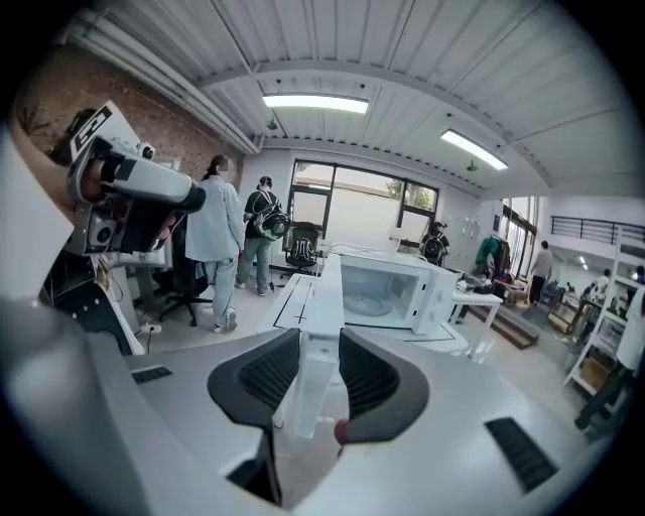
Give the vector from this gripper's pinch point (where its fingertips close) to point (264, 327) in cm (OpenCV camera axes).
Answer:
(-18.7, 18.3, 34.2)

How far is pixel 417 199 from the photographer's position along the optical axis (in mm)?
3284

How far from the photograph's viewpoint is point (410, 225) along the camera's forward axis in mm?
3479

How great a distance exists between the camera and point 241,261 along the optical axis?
2.12m

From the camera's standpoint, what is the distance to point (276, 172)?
306.0cm

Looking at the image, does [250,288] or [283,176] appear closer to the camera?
[250,288]

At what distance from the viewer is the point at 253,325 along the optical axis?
59.05 inches

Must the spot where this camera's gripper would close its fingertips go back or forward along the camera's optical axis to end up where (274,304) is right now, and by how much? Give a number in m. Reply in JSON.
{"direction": "forward", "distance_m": 0.487}

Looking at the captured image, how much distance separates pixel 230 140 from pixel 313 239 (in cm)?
257.9

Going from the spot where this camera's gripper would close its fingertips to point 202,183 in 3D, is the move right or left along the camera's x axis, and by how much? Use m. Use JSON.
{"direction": "left", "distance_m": 0.962}

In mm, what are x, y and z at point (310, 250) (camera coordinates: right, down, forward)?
(-247, -77, 2823)

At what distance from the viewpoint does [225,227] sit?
3.416 feet

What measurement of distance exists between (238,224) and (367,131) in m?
2.63

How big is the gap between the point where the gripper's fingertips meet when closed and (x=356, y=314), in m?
0.50

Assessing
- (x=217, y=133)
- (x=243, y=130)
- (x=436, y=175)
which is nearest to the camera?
(x=217, y=133)

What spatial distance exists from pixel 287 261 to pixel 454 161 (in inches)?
154.58

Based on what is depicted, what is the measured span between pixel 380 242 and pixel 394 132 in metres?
2.34

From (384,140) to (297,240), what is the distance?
8.297 ft

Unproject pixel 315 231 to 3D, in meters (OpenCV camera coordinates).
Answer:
(-0.165, -0.470, 3.037)

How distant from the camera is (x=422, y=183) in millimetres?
3136

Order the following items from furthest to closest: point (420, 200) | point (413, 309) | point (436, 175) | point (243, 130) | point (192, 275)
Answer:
1. point (420, 200)
2. point (436, 175)
3. point (243, 130)
4. point (192, 275)
5. point (413, 309)

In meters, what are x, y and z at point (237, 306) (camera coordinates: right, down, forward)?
(-1.118, 0.676, 1.747)

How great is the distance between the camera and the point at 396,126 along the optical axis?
6.057 feet

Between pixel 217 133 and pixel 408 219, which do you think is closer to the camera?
pixel 217 133

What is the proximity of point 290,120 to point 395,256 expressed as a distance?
115.80 inches

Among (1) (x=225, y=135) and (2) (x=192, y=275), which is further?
(1) (x=225, y=135)

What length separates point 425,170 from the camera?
9.116 ft
